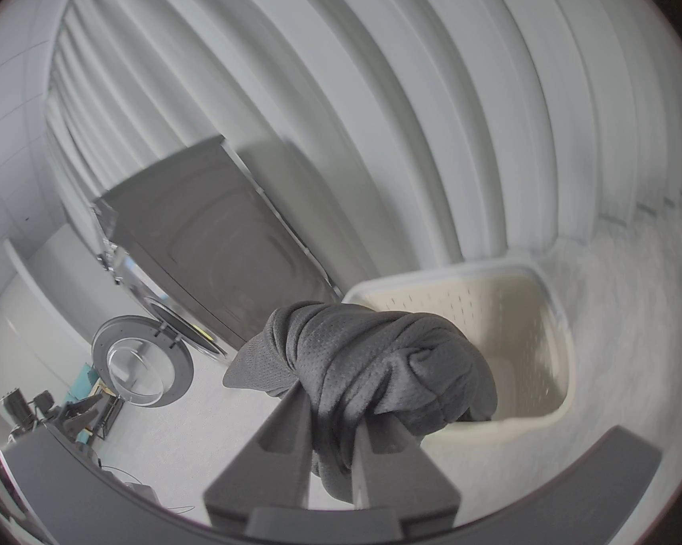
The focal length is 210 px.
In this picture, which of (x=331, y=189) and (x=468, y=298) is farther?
(x=331, y=189)

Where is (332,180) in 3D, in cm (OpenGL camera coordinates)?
(-2.5, 29.2, -62.1)

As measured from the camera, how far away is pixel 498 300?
0.346 m

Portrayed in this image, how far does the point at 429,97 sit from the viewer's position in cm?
41.9

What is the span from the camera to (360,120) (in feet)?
1.701

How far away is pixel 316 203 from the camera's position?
0.754 meters

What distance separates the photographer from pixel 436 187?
60.4cm

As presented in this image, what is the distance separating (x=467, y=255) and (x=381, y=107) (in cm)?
61.9

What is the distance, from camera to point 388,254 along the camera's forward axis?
0.799 meters

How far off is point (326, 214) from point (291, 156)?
10.00 inches

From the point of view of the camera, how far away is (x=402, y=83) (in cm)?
43.2

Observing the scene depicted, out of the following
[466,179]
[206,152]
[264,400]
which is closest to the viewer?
[206,152]

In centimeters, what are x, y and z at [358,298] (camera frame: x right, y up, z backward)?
(4.0, -5.7, -46.1)

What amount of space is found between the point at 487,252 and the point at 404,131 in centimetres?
50.0

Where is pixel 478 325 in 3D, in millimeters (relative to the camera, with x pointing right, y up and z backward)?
(311, -121, -414)

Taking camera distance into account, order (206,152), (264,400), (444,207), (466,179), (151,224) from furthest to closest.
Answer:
(264,400) > (444,207) > (466,179) > (206,152) > (151,224)

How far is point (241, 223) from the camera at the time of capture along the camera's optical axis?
19.83 inches

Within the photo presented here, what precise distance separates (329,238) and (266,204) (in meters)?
0.299

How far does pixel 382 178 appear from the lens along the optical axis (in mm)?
653

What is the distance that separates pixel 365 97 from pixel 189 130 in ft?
2.226

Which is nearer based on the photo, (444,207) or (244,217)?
(244,217)

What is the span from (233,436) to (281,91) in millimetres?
1312

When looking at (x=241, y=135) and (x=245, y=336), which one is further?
(x=241, y=135)
